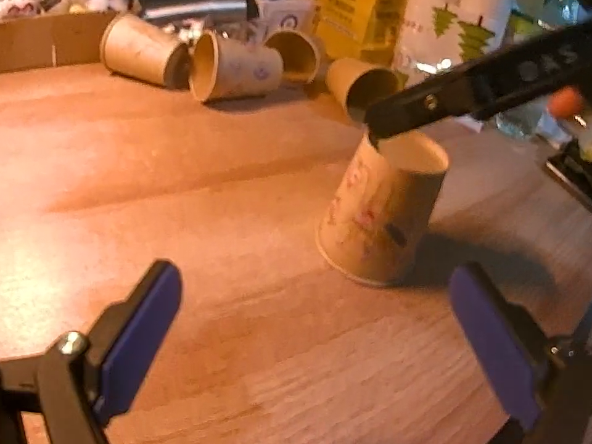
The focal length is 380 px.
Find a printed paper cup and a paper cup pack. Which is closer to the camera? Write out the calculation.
Printed paper cup: at (380, 216), depth ≈ 21.0 cm
Paper cup pack: at (457, 15), depth ≈ 43.8 cm
Comparison: 21.0 < 43.8
Answer: printed paper cup
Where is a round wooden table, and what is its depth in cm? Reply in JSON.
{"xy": [70, 211], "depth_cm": 21.4}
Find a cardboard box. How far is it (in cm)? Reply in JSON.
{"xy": [26, 40], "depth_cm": 32.4}
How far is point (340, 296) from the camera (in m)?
0.220
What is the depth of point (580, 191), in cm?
39.3
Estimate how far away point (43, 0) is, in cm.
32.3
